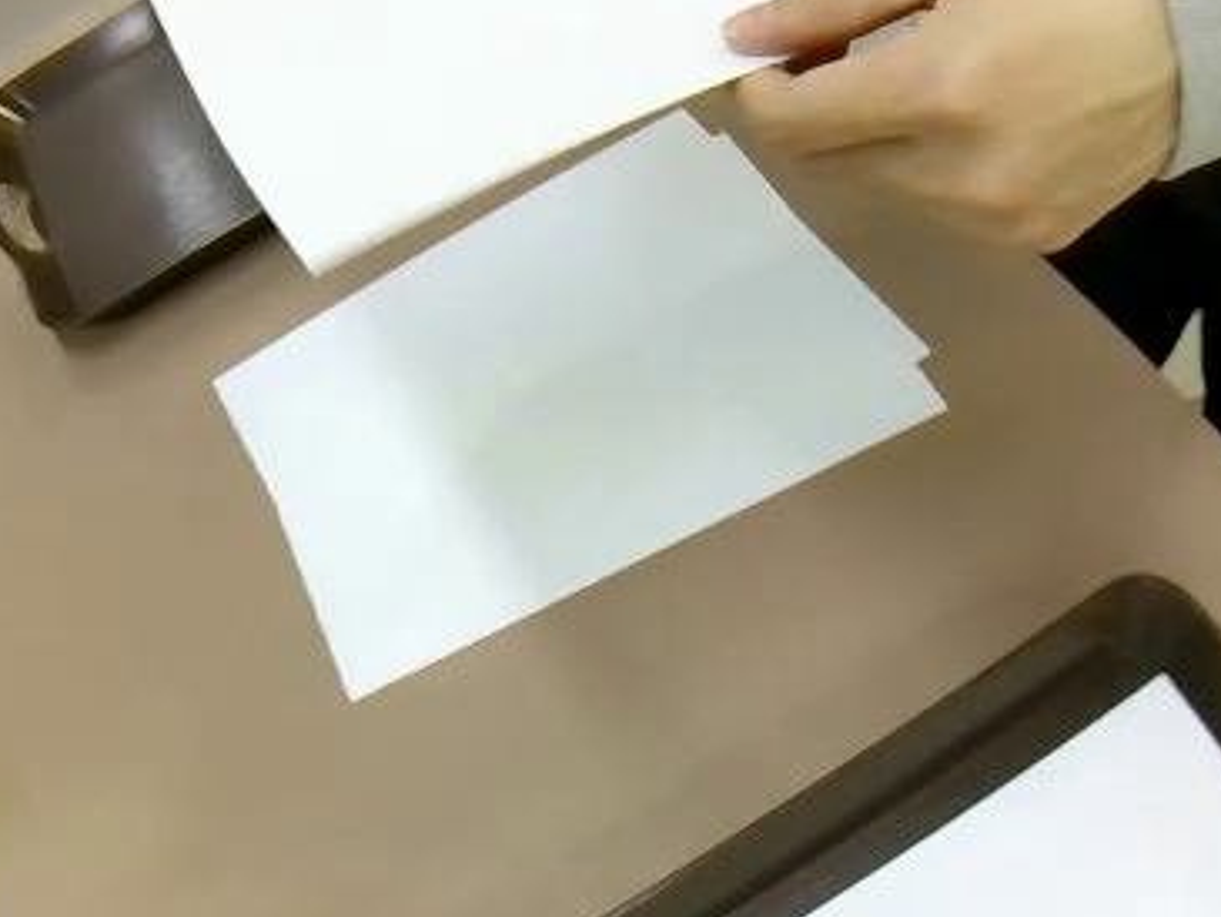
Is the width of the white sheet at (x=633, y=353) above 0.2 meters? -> Yes.
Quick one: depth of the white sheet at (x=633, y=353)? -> 562 millimeters.
